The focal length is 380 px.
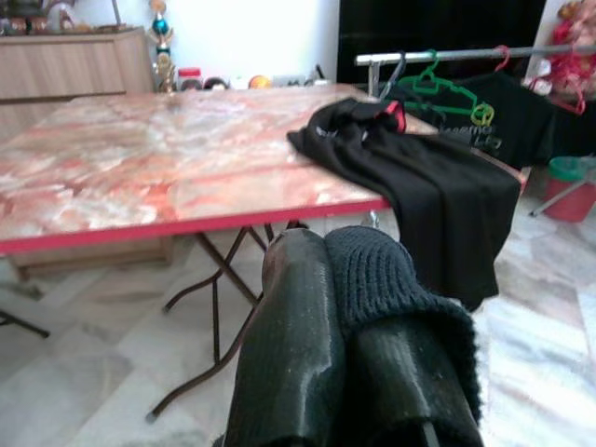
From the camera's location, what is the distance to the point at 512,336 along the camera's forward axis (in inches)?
46.74

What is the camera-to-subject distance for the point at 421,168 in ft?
1.766

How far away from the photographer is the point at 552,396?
1003mm

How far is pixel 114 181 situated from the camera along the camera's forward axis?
518 millimetres

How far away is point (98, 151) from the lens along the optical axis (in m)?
0.637

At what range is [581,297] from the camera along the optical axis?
1339 millimetres

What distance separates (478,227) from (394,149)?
189 millimetres

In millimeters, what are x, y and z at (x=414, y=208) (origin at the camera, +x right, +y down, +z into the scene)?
(143, -17, 479)

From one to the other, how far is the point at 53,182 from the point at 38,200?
0.199 feet

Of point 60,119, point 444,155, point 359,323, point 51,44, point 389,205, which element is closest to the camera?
point 359,323

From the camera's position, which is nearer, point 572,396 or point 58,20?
point 572,396

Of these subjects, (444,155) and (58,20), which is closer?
(444,155)

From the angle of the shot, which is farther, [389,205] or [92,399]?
[92,399]

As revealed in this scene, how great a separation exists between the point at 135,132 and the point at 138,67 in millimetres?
736

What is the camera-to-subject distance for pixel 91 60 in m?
1.090

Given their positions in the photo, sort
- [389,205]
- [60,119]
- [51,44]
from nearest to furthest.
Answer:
[389,205], [60,119], [51,44]

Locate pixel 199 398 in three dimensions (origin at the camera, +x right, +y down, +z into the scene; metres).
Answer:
(-0.271, 0.468, 0.997)

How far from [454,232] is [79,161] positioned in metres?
0.572

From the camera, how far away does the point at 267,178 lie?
0.535m

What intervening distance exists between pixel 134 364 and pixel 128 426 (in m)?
0.197

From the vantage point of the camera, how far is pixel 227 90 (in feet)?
3.599

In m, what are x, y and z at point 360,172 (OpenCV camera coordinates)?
(0.083, -0.069, 0.534)

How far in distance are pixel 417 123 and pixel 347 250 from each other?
2.522 ft
